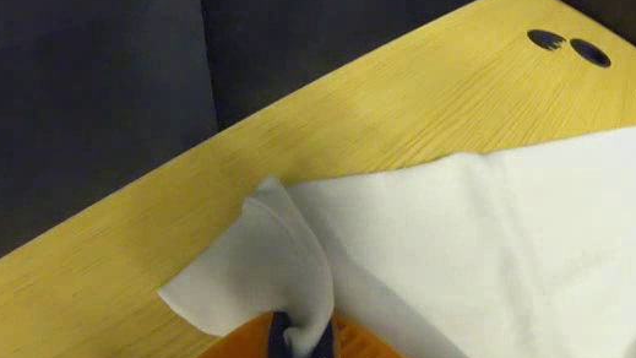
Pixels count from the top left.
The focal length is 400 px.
is the spot at (369, 348) closer than 8 centimeters to the camera
Reply YES or NO.
NO
Find the distance between the spot at (438, 309) and the spot at (615, 87).
32.8 centimeters
Measure the straight-line distance from the spot at (552, 199) to the spot at (369, 348).
15.6 centimeters
